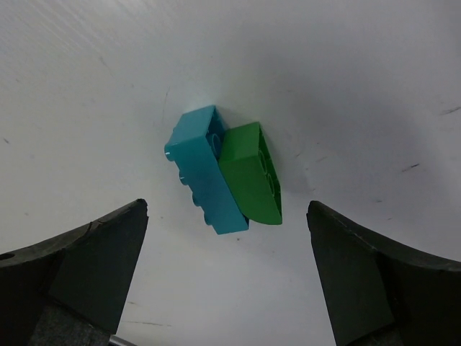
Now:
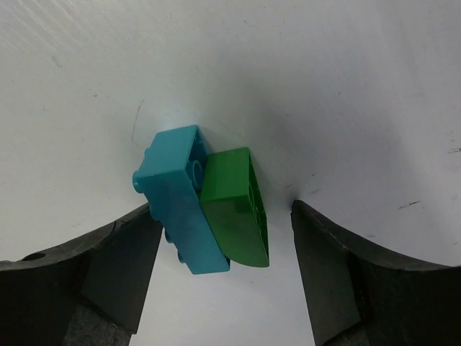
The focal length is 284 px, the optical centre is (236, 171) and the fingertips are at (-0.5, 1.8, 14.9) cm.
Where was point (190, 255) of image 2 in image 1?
[215, 216]
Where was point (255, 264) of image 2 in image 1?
[270, 222]
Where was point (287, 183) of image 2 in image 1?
[296, 153]
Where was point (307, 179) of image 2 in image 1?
[314, 148]
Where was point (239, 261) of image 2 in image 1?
[256, 219]
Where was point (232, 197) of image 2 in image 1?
[244, 158]
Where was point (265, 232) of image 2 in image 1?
[278, 197]
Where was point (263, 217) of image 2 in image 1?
[277, 185]
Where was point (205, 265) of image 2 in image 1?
[228, 225]
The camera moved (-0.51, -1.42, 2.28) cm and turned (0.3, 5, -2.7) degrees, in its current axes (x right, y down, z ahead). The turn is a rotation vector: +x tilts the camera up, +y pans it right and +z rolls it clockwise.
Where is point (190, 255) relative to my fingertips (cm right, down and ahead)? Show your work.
Same point in image 1: (215, 216)
Lens distortion: small
Corrected for the turn = (215, 216) rotated by (-0.3, -5, 2.7) degrees = (188, 216)
Disparity in y = 216 - 255 = -39 px
Pixels from centre = 216 - 171 = 45 px
Depth = (focal length * move down - pixels from centre * move ahead) / disparity = (284 * (-1.42) - 45 * 2.28) / (-39) = (-403.28 - 102.6) / (-39) = -505.88 / (-39) = 13.0 cm
Right of the camera = (x - centre x) * depth / focal length = (190 - 236) * 13.0 / 284 = -2.1 cm
Down from the camera = (y - centre y) * depth / focal length = (255 - 171) * 13.0 / 284 = 3.8 cm
Offset = (right, down, depth) - fingertips = (-2.1, 3.8, 13.0) - (-0.5, 1.8, 14.9) = (-1.6, 2.0, -1.9) cm
Between the fingers? maybe
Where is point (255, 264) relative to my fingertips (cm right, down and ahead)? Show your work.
Same point in image 1: (270, 222)
Lens distortion: small
Corrected for the turn = (270, 222) rotated by (-0.3, -5, 2.7) degrees = (243, 224)
Disparity in y = 224 - 264 = -40 px
Pixels from centre = 224 - 171 = 53 px
Depth = (focal length * move down - pixels from centre * move ahead) / disparity = (284 * (-1.42) - 53 * 2.28) / (-40) = (-403.28 - 120.84) / (-40) = -524.12 / (-40) = 13.1 cm
Right of the camera = (x - centre x) * depth / focal length = (255 - 236) * 13.1 / 284 = 0.9 cm
Down from the camera = (y - centre y) * depth / focal length = (264 - 171) * 13.1 / 284 = 4.3 cm
Offset = (right, down, depth) - fingertips = (0.9, 4.3, 13.1) - (-0.5, 1.8, 14.9) = (1.4, 2.5, -1.8) cm
Between the fingers? maybe
